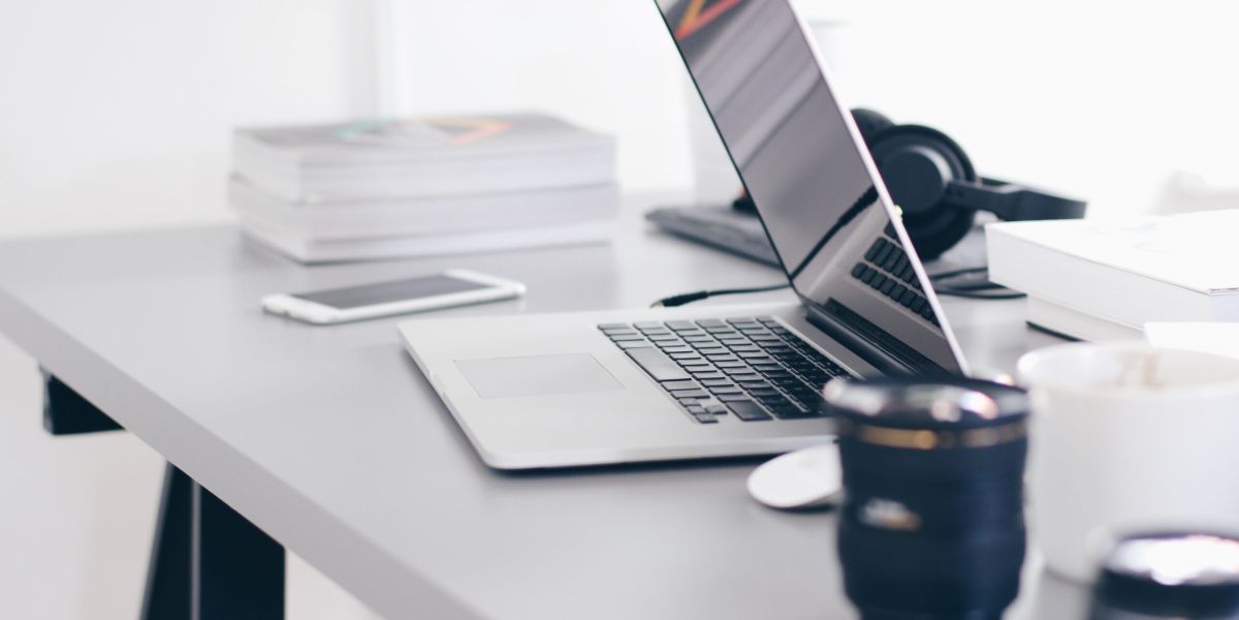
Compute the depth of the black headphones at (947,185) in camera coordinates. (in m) 1.44 m
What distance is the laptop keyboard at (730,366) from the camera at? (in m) 1.19 m
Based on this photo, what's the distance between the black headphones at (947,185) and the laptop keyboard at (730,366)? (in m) 0.32 m
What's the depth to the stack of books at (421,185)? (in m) 1.59 m
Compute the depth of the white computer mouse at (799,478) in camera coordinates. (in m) 1.01 m
